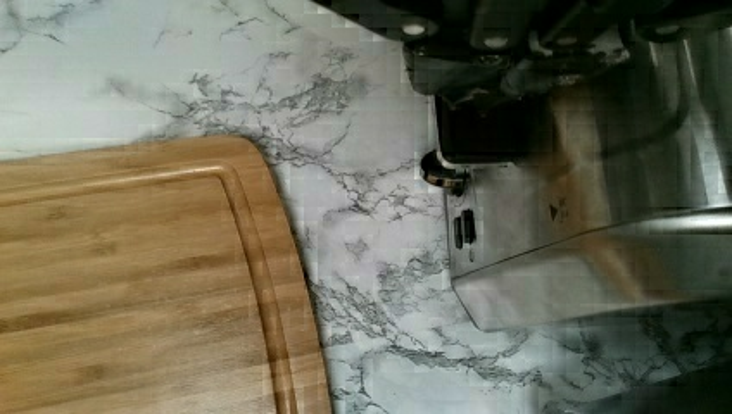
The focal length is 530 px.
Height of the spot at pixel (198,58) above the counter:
0.0cm
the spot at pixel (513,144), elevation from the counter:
12.9cm
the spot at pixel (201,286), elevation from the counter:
1.8cm
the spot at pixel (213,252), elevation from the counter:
1.8cm
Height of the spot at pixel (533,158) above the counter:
13.3cm
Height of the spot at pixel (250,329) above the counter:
1.8cm
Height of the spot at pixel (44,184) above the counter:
1.9cm
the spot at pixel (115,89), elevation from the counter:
0.0cm
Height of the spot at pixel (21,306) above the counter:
1.9cm
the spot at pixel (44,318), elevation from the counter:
1.9cm
